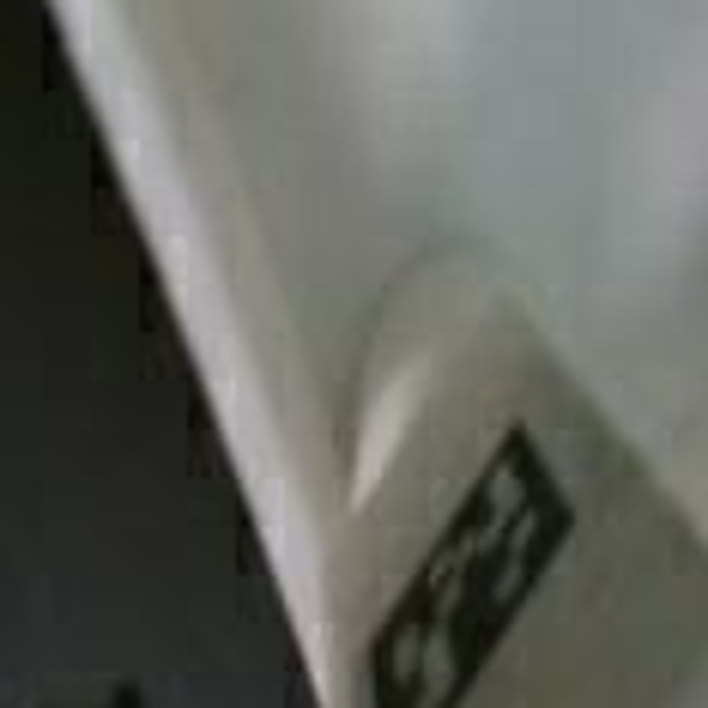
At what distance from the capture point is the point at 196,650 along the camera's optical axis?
0.551 feet

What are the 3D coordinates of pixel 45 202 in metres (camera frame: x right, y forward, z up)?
(-0.047, 0.156, 0.013)

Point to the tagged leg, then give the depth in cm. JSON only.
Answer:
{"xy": [499, 577], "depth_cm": 8.8}

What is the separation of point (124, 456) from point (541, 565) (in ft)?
0.32

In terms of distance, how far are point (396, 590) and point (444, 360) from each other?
0.118ft

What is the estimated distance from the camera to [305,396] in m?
0.15

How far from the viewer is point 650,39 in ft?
0.47

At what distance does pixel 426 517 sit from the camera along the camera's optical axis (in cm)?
11.0

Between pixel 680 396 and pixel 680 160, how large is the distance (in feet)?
0.07

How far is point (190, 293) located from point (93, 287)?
0.117 ft

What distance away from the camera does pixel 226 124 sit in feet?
0.49

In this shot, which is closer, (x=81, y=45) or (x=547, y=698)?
(x=547, y=698)

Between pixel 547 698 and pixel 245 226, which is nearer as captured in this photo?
pixel 547 698

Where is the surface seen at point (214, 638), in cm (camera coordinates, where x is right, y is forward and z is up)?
(-2.3, 16.7, -2.7)

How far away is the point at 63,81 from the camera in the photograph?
0.499 ft

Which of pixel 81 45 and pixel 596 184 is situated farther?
pixel 596 184

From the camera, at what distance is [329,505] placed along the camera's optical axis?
14.5 centimetres

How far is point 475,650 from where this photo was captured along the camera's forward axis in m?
0.08
